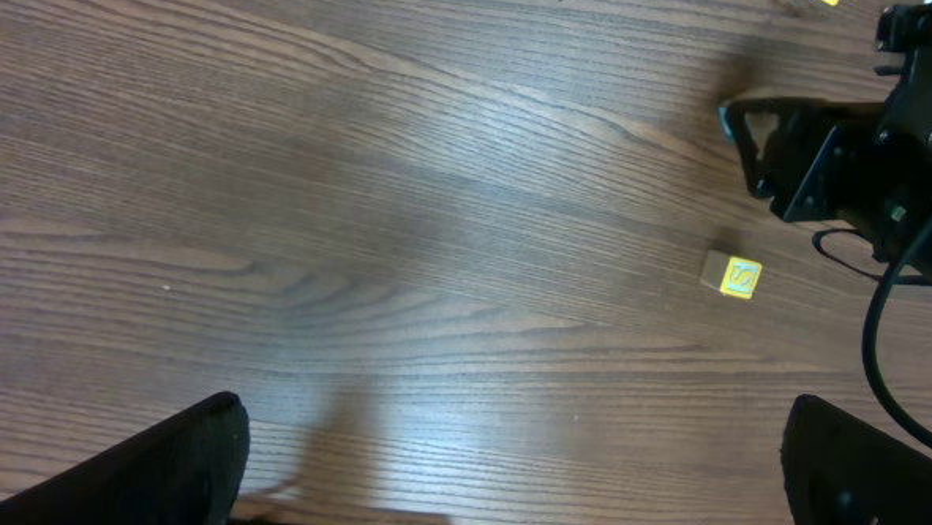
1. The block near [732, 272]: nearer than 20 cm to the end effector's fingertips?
No.
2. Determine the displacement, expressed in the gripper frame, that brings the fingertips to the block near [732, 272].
17.4 cm right, 12.4 cm down and 27.5 cm forward.
